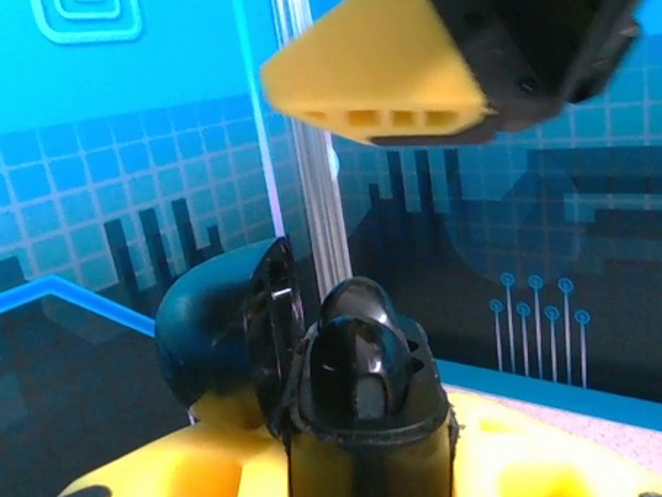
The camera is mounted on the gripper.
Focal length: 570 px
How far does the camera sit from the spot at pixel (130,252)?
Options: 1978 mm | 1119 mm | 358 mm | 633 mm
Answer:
633 mm
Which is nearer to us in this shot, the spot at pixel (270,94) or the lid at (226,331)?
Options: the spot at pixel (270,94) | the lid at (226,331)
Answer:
the lid at (226,331)
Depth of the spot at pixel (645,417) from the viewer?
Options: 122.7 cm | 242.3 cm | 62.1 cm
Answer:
62.1 cm
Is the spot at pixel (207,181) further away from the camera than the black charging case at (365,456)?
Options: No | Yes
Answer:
Yes
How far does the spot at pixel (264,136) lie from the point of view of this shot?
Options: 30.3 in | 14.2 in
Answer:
30.3 in
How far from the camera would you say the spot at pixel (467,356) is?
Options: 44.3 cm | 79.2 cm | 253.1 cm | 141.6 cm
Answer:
79.2 cm
